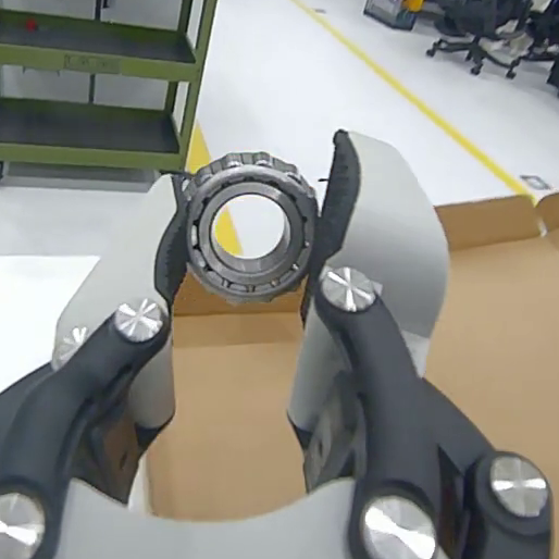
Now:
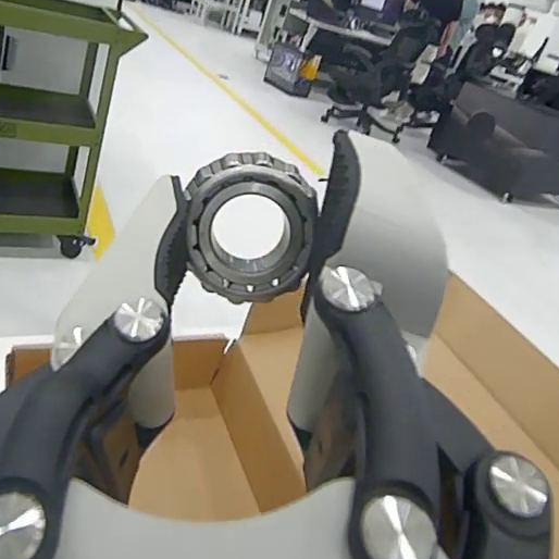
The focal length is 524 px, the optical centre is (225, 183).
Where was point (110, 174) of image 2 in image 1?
[207, 111]
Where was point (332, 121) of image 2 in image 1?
[438, 55]
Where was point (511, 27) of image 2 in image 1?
out of view
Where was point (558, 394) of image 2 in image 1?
out of view
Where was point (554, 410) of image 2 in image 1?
out of view
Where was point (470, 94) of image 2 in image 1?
out of view
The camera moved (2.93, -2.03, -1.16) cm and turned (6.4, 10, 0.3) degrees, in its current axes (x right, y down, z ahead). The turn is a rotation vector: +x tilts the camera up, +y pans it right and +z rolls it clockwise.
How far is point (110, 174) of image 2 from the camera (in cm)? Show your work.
In image 1: (207, 111)
Lens distortion: small
With the camera's turn undone = (207, 111) rotated by (-6.4, -10, -0.3) degrees = (114, 170)
Parallax in x = 114 − 110 = 4 px, too small to triangulate
Depth ≈ 220.3 cm
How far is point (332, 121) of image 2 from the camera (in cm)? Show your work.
In image 1: (438, 55)
Lens distortion: small
With the camera's turn undone = (438, 55) rotated by (-6.4, -10, -0.3) degrees = (334, 120)
Parallax in x = 334 − 332 = 2 px, too small to triangulate
Depth ≈ 400.6 cm
